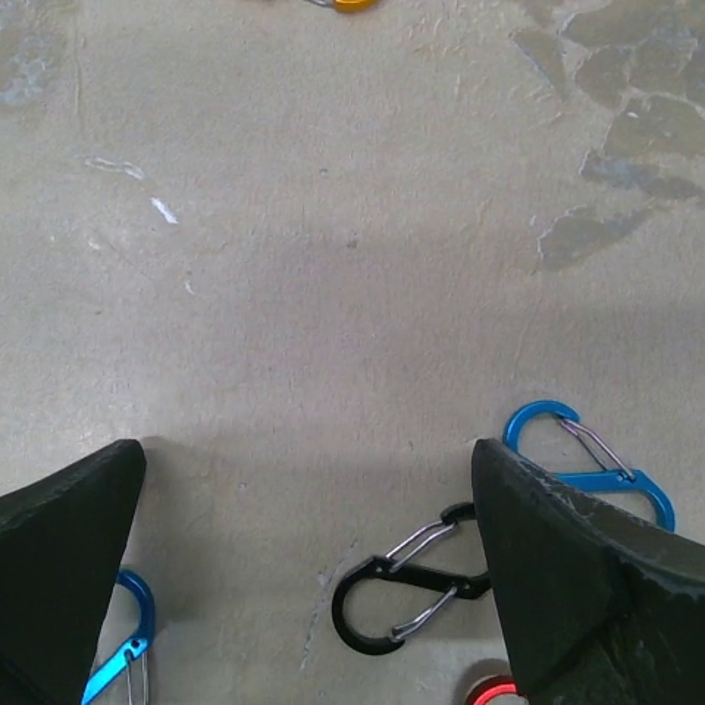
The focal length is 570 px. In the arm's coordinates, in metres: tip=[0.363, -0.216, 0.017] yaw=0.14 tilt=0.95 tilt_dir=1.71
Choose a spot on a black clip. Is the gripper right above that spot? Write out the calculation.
Black clip: pixel (387, 569)
Going straight down, the gripper lands at: (307, 452)
Offset right in the picture: about 0.021 m
Offset up in the picture: about -0.030 m
Picture right, in the arm's axes = (cos(yaw), sin(yaw)) = (cos(0.14), sin(0.14)) = (0.990, 0.140)
Picture up, in the arm's axes = (-sin(yaw), cos(yaw)) = (-0.140, 0.990)
Move = offset right * picture right + offset up * picture up = 0.021 * (0.990, 0.140) + (-0.030) * (-0.140, 0.990) = (0.025, -0.027) m
New position = tip + move = (0.363, -0.216) + (0.025, -0.027) = (0.388, -0.243) m
Length of the move = sqrt(0.025^2 + (-0.027)^2) = 0.037 m
Lined up (within 0.02 m)? 0.037 >= 0.02, so no
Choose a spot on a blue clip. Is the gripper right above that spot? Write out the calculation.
Blue clip: pixel (610, 481)
Going straight down, the gripper lands at: (307, 452)
Offset right in the picture: about 0.081 m
Offset up in the picture: about -0.007 m
Picture right, in the arm's axes = (cos(yaw), sin(yaw)) = (cos(0.14), sin(0.14)) = (0.990, 0.140)
Picture up, in the arm's axes = (-sin(yaw), cos(yaw)) = (-0.140, 0.990)
Move = offset right * picture right + offset up * picture up = 0.081 * (0.990, 0.140) + (-0.007) * (-0.140, 0.990) = (0.081, 0.004) m
New position = tip + move = (0.363, -0.216) + (0.081, 0.004) = (0.444, -0.212) m
Length of the move = sqrt(0.081^2 + 0.004^2) = 0.081 m
Lined up (within 0.02 m)? 0.081 >= 0.02, so no
